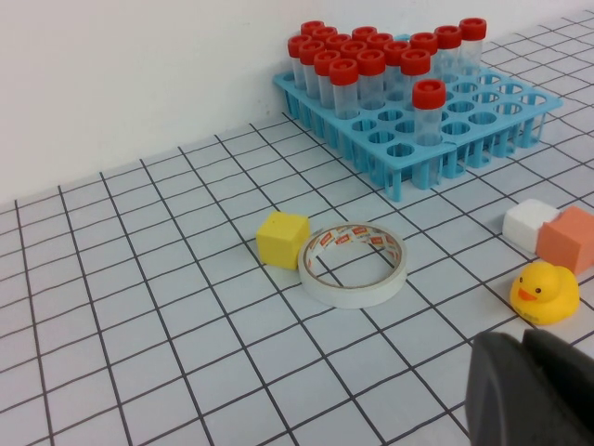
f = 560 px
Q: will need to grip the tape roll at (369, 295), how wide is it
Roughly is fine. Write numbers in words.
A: nine centimetres
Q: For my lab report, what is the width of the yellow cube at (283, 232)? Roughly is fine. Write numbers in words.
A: four centimetres
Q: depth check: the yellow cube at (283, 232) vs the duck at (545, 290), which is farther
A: the yellow cube
